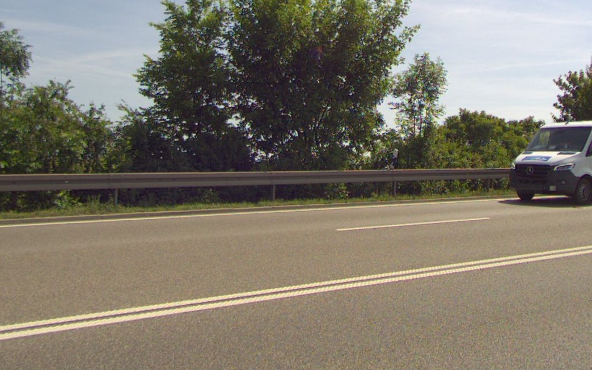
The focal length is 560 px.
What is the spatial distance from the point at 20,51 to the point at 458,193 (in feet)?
40.7

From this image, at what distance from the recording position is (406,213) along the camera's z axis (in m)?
12.0

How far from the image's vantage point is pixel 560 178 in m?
16.7

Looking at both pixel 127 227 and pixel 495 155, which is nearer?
pixel 127 227

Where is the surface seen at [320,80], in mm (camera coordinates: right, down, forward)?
(750, -3117, 17250)

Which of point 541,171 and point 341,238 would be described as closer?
point 341,238

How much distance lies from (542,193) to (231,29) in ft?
36.3

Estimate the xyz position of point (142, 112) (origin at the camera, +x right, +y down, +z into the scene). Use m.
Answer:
(-4.71, -2.13, 16.70)

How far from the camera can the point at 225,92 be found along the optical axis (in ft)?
62.1

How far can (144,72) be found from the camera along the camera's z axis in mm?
17074

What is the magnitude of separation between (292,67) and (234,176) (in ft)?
17.5

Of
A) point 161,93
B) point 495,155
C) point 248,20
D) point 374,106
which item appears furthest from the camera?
point 495,155

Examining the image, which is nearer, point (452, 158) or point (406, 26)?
point (406, 26)

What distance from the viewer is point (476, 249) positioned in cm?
822

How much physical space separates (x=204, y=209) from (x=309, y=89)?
6924 millimetres

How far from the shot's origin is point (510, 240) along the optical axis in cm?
896

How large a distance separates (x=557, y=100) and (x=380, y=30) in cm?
1453

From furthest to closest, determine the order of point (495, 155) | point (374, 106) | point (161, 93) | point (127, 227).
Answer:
point (495, 155)
point (374, 106)
point (161, 93)
point (127, 227)

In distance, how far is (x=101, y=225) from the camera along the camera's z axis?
972 centimetres

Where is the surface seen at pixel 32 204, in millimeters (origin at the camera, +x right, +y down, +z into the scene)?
(-6182, 439, 12792)

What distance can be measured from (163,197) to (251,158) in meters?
3.99

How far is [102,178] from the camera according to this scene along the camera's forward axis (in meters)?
11.6

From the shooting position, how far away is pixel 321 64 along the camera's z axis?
57.8 ft
